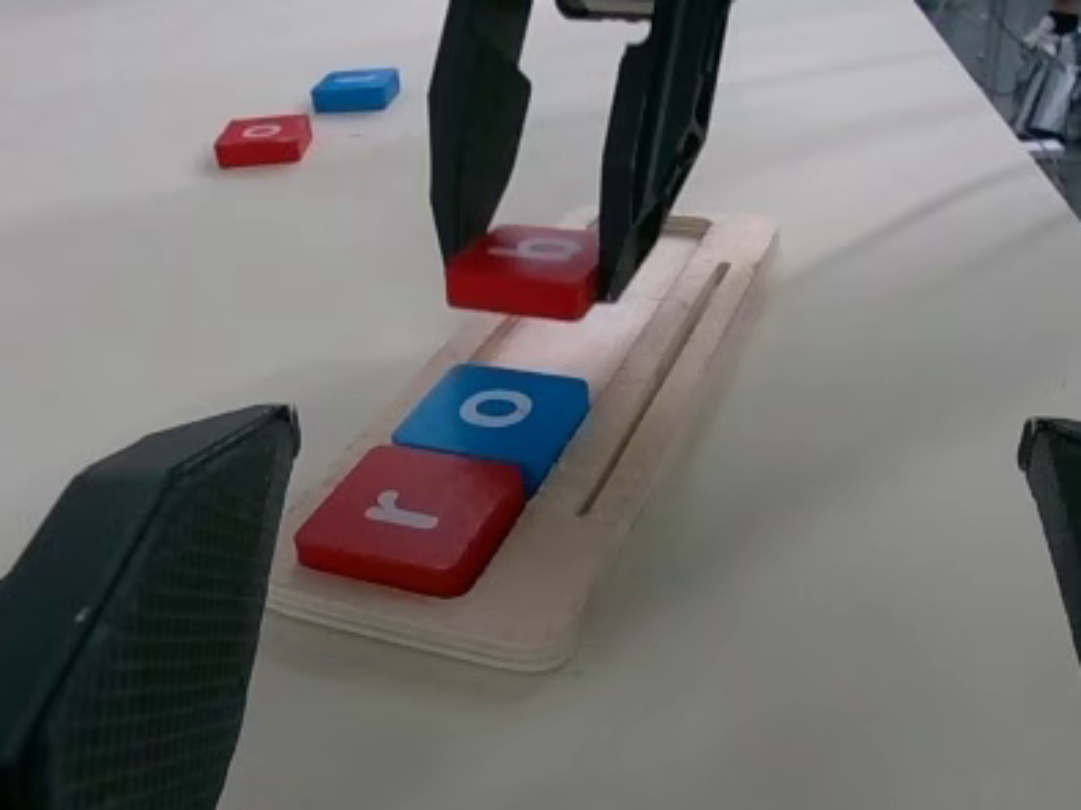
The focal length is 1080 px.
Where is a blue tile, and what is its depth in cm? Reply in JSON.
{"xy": [357, 86], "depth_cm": 45.7}
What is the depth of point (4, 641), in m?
0.06
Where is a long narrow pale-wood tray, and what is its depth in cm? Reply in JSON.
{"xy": [641, 406], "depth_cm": 24.0}
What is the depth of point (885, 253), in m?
0.31
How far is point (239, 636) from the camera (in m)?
0.09
